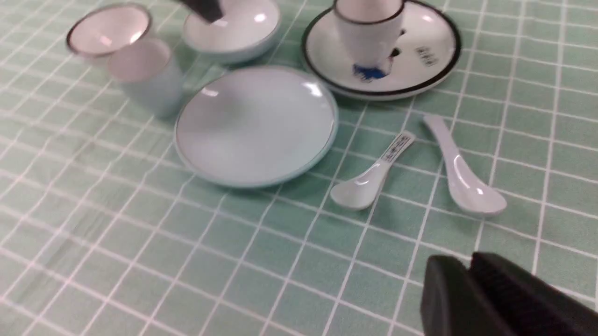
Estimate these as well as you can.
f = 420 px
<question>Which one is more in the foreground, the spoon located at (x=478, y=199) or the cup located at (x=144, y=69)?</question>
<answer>spoon</answer>
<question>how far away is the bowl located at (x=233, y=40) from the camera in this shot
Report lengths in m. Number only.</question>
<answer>0.564</answer>
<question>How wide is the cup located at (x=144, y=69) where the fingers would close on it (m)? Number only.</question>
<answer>0.065</answer>
